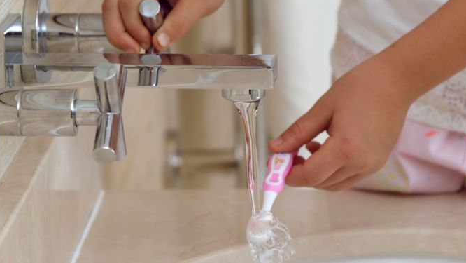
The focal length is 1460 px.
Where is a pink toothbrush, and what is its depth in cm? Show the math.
Position in the image: (276, 177)
Edge pixels: (264, 211), (285, 153)
Size in the image = √((285 − 264)² + (211 − 153)²) = 62 px
True size ≈ 4.1 cm
Depth = focal length × true size ÷ size in the image = 1460 × 4.1 ÷ 62 = 96.5 cm
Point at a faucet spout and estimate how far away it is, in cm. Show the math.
Position in the image: (157, 71)
Edge pixels: (19, 66), (275, 73)
Size in the image = √((275 − 19)² + (73 − 66)²) = 256 px
True size ≈ 16.0 cm
Depth = focal length × true size ÷ size in the image = 1460 × 16.0 ÷ 256 = 91.2 cm
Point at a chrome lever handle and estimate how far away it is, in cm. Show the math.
Position in the image: (110, 112)
Edge pixels: (108, 161), (110, 63)
Size in the image = √((110 − 108)² + (161 − 63)²) = 98 px
True size ≈ 5.9 cm
Depth = focal length × true size ÷ size in the image = 1460 × 5.9 ÷ 98 = 87.9 cm
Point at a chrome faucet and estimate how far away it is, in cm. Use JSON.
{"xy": [83, 65], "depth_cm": 92.2}
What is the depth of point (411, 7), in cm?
114.0
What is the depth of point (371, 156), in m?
0.99
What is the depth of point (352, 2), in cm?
119.9
